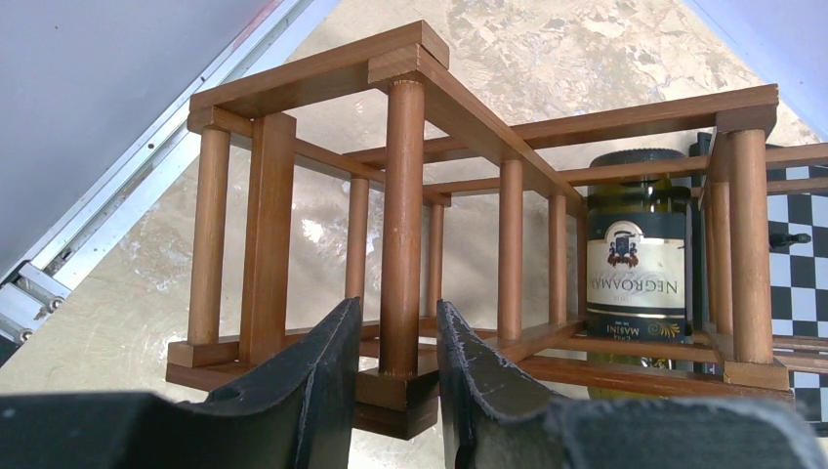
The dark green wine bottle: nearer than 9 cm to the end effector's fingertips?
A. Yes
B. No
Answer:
B
